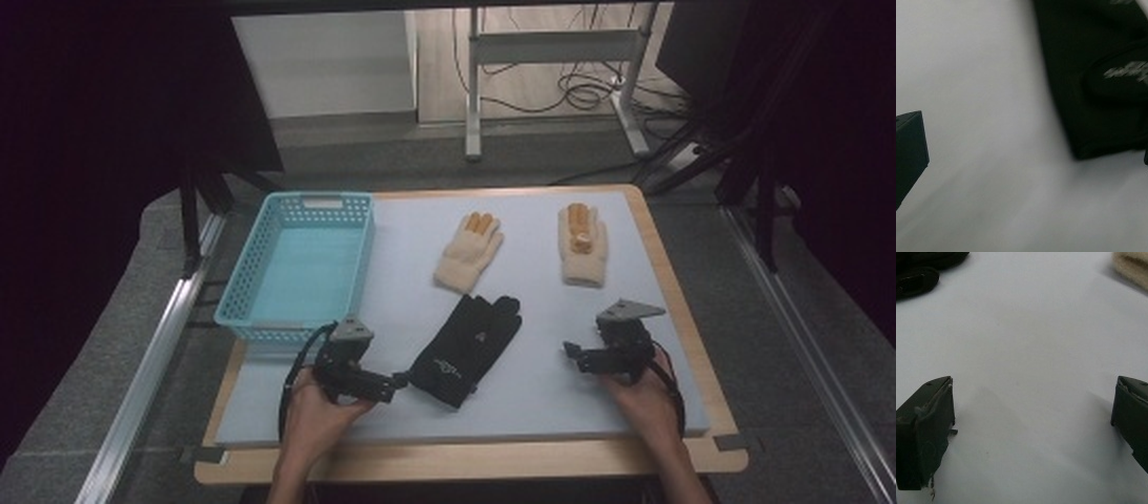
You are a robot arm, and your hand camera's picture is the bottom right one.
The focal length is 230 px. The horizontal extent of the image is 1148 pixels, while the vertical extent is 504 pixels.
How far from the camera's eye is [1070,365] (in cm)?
12.4

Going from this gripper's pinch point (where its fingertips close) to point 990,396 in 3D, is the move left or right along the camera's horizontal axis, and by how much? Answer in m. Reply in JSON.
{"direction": "left", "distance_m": 0.020}

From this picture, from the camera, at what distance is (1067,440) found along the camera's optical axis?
0.10m

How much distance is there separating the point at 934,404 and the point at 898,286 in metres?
0.11

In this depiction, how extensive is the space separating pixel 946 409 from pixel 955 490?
3.7cm

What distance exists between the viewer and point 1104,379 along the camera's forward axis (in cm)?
12.2

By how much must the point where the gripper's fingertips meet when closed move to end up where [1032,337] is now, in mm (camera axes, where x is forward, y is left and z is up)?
(19, -1, 30)

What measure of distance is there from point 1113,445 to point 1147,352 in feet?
0.20

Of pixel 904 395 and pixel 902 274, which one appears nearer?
pixel 904 395

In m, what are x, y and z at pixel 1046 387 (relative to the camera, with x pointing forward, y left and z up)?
(0.117, -0.012, -0.005)

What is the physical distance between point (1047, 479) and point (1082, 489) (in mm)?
15

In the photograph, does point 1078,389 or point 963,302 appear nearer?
point 1078,389

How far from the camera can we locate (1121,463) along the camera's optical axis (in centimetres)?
10.2

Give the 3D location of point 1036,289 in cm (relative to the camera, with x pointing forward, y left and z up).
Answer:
(15.1, -0.9, 5.9)

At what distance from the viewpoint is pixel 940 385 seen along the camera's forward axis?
0.267 ft

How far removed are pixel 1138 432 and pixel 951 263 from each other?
0.514 ft

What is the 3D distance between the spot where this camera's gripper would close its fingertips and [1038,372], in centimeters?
1.3

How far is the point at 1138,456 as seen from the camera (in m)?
0.08

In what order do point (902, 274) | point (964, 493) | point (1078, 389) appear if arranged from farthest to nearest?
1. point (902, 274)
2. point (1078, 389)
3. point (964, 493)

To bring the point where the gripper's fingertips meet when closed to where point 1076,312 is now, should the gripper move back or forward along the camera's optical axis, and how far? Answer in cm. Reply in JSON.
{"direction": "forward", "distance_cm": 2.9}

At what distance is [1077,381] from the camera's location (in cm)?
12.0

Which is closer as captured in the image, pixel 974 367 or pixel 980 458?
pixel 980 458

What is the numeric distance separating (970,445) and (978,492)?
0.065ft

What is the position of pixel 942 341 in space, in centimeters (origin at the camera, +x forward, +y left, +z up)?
(12.8, 4.5, 2.1)

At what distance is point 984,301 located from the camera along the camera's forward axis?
144mm

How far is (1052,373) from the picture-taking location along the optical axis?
12.1cm

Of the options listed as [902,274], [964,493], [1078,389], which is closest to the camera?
[964,493]
